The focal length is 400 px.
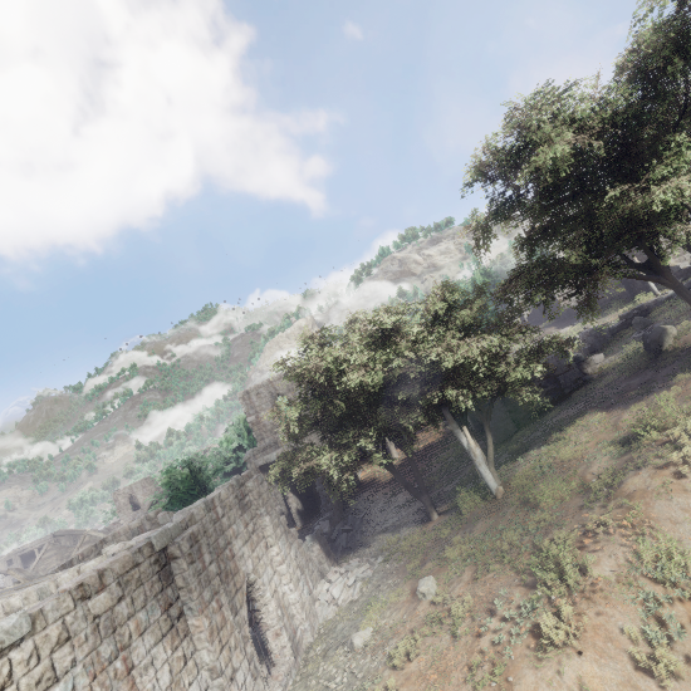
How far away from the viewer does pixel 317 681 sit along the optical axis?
12177 millimetres

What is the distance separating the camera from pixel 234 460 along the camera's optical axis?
4697 centimetres

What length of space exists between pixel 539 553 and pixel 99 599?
34.7 feet

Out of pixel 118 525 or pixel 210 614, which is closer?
pixel 210 614

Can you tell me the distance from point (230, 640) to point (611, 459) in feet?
41.3

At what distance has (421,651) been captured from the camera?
1015 cm

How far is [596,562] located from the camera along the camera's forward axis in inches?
373

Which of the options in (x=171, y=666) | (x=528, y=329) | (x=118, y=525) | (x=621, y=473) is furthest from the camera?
(x=118, y=525)

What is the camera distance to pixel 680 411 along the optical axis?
1189 centimetres

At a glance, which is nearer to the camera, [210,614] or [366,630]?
[210,614]

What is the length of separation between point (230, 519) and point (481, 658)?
854cm

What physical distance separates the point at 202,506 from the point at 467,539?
29.2 ft

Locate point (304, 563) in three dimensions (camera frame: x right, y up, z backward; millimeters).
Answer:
(-1790, -9569, -18045)

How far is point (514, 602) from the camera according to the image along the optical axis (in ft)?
31.3

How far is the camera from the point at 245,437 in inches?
1676

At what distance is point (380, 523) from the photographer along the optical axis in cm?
2270

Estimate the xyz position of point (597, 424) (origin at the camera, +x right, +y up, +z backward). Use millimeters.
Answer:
(9953, -3097, -15845)

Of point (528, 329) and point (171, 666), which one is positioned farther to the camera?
point (528, 329)

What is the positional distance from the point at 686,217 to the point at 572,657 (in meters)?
12.9

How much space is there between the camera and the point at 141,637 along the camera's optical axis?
28.6 feet

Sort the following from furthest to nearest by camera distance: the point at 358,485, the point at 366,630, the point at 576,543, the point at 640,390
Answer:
the point at 358,485 > the point at 640,390 > the point at 366,630 > the point at 576,543

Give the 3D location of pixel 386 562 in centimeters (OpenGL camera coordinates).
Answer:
(175, -925, -1749)

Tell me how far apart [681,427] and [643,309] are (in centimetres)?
2087
